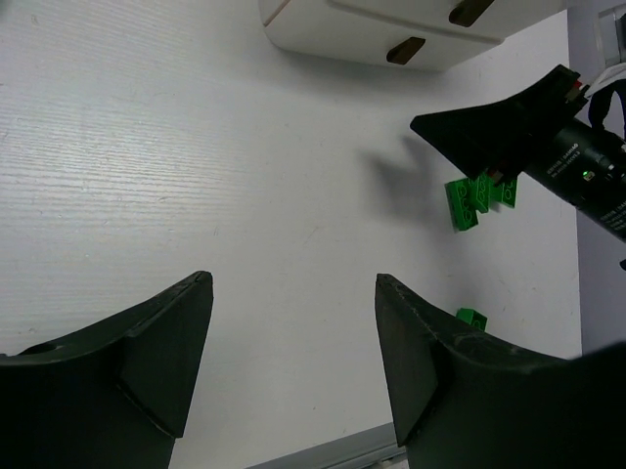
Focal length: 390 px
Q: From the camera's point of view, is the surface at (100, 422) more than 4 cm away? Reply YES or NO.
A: YES.
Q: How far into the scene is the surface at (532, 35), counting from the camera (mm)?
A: 610 mm.
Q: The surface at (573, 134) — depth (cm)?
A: 29.4 cm.
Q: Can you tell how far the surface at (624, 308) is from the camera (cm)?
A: 65.1 cm.
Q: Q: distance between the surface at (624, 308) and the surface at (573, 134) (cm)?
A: 53.2 cm.
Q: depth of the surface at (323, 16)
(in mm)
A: 320 mm.
